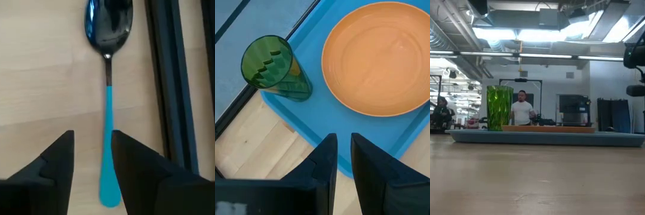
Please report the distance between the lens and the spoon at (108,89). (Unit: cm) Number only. 18.5
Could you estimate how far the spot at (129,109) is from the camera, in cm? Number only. 19.4
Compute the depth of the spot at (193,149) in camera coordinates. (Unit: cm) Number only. 19.0
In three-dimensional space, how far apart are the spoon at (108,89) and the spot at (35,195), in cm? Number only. 15.4
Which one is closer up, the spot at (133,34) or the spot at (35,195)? spot at (35,195)
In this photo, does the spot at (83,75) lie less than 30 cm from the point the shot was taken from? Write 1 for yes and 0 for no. 1
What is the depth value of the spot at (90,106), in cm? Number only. 18.5
